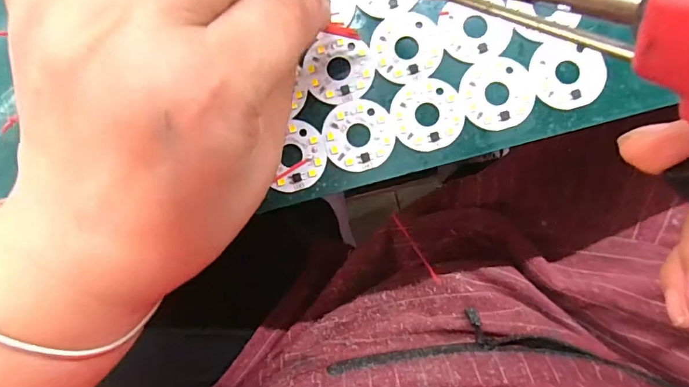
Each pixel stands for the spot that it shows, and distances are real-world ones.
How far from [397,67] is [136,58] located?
0.366ft

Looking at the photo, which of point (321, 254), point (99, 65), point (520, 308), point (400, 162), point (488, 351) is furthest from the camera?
point (321, 254)

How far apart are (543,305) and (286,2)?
0.749ft

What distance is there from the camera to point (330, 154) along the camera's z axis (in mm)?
193

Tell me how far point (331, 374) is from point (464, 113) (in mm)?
145

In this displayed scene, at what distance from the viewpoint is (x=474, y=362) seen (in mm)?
215

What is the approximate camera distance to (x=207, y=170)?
0.126 m

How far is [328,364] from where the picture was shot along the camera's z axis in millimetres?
238

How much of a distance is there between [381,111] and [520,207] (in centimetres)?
18.0

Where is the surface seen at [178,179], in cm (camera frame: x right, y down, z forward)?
(-4.6, -0.4, 12.5)

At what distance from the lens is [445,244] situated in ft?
1.039

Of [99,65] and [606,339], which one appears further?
[606,339]

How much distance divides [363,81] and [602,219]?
0.191 meters

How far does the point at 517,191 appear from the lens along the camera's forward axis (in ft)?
1.068

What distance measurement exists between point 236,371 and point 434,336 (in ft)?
0.411

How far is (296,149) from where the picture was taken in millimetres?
196

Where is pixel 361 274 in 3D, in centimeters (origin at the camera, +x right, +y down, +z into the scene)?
(1.3, 5.8, 31.3)

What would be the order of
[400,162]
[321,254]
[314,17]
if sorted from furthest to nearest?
[321,254] → [400,162] → [314,17]

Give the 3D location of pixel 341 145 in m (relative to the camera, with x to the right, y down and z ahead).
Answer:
(-0.001, -0.021, 0.193)

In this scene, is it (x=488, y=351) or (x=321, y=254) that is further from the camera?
(x=321, y=254)

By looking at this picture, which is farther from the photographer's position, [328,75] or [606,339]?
[606,339]

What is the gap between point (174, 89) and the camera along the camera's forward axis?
0.375 feet

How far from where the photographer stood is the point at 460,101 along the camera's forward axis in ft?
0.617
